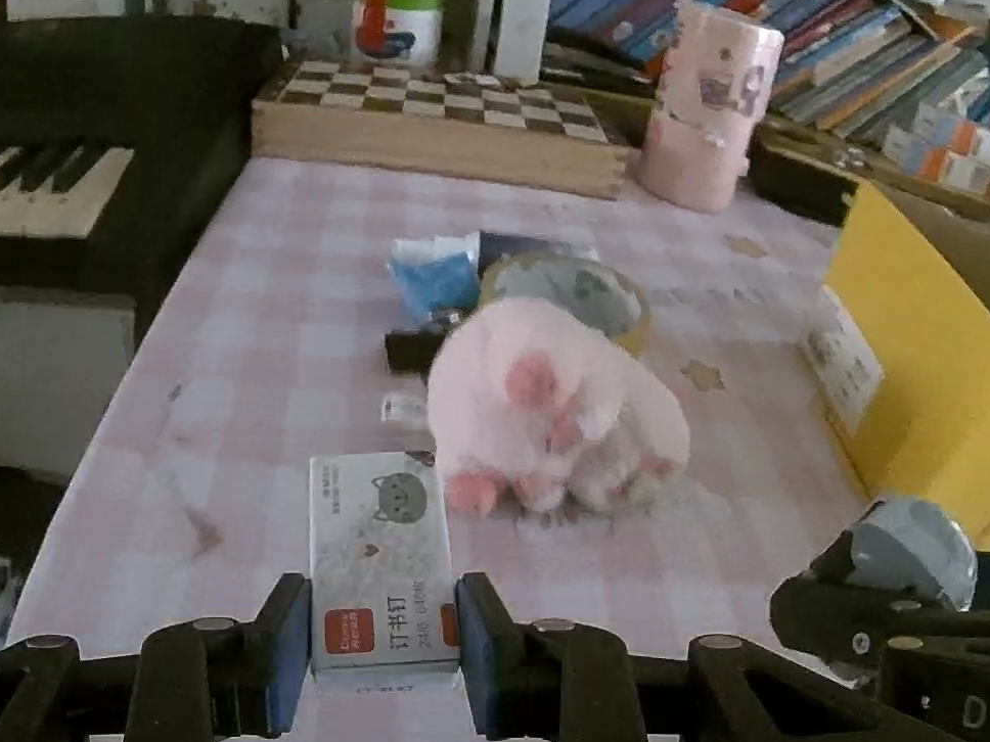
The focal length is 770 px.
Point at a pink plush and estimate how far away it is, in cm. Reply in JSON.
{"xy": [550, 418], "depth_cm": 27.0}
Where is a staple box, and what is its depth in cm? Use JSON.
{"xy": [384, 571], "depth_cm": 15.1}
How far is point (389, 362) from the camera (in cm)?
36.5
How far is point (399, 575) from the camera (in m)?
0.150
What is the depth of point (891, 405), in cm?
31.9
